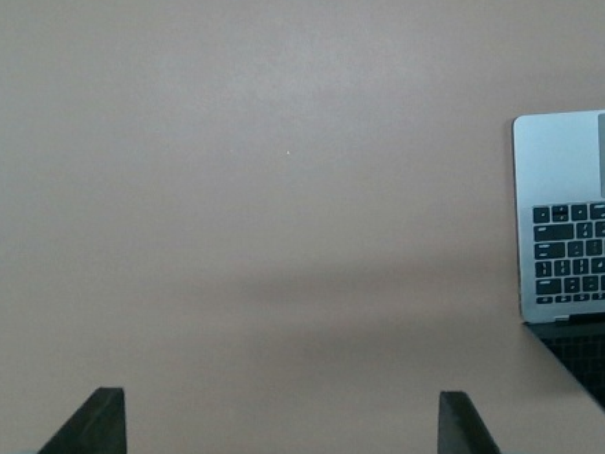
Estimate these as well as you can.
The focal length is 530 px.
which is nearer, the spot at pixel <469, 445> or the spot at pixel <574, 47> the spot at pixel <469, 445>
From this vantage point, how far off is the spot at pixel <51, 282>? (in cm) approx. 56.2 centimetres
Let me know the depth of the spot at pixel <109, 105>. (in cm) approx. 53.6 centimetres
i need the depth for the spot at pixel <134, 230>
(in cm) approx. 55.1 centimetres
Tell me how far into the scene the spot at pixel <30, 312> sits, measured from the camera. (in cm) approx. 56.7 centimetres
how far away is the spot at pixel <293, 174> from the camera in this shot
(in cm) approx. 53.7 centimetres
